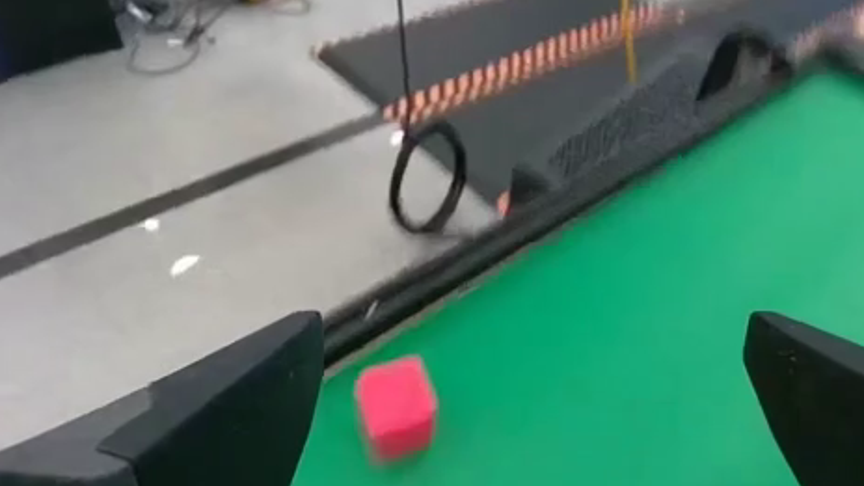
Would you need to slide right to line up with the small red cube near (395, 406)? No
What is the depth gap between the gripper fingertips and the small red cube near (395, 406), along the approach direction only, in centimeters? About 13.9 centimeters, forward only.
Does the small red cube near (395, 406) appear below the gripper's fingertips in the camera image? Yes.
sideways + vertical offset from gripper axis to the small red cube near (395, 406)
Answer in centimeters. Move the gripper 4.9 centimeters to the left and 11.2 centimeters down.
